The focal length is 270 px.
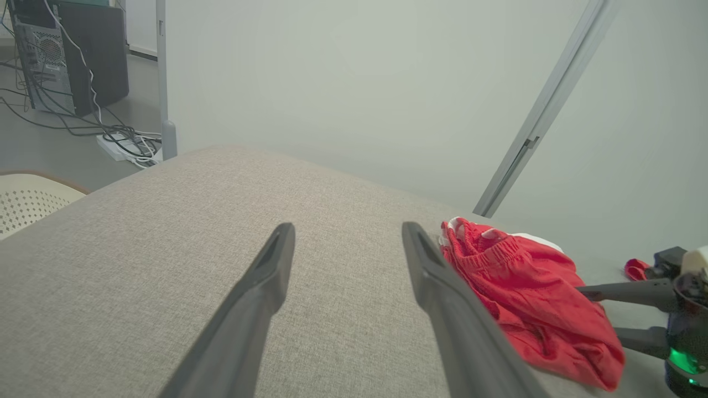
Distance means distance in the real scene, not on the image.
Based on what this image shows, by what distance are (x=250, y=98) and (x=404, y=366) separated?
27.90 inches

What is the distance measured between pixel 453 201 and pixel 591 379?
0.603 meters

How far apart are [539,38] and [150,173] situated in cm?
77.8

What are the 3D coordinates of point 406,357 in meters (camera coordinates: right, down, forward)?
(0.041, 0.127, 0.210)

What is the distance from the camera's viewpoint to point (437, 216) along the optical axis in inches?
16.98

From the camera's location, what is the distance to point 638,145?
65.6cm

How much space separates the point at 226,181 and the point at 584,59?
79.2 cm

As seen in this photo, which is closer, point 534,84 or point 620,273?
point 620,273

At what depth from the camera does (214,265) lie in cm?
24.2

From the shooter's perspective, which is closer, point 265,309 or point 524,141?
point 265,309

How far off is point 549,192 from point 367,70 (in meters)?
0.598

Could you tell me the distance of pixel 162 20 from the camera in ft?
2.079

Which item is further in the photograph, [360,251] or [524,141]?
[524,141]

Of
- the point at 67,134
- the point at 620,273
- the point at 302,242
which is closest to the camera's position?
the point at 302,242

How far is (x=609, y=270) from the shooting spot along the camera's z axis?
43.7 centimetres

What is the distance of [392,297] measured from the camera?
255mm

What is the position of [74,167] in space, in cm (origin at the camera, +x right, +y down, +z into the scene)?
(-111.6, -10.6, 105.0)

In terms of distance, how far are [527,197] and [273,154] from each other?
0.700 metres

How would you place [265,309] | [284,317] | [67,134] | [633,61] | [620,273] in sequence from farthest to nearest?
[67,134]
[633,61]
[620,273]
[284,317]
[265,309]

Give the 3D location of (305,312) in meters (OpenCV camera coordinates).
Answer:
(-0.039, 0.096, 0.222)

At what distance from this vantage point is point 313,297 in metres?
0.236

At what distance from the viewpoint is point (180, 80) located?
70.5cm

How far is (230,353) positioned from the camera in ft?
0.199
